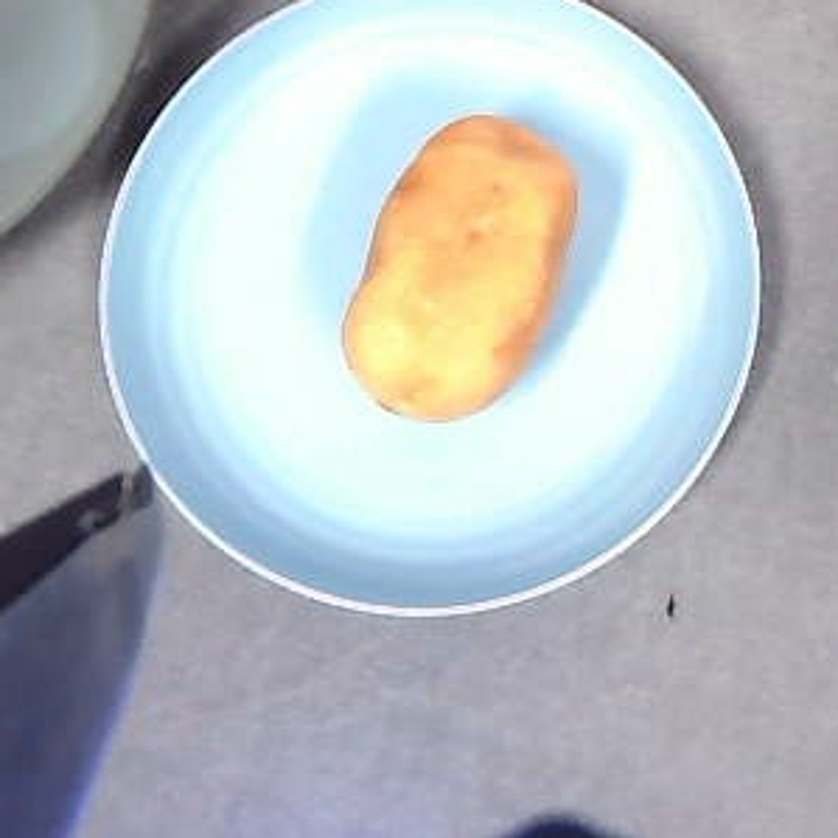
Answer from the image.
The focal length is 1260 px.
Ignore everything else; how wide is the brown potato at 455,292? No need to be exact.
Close to 5 cm.
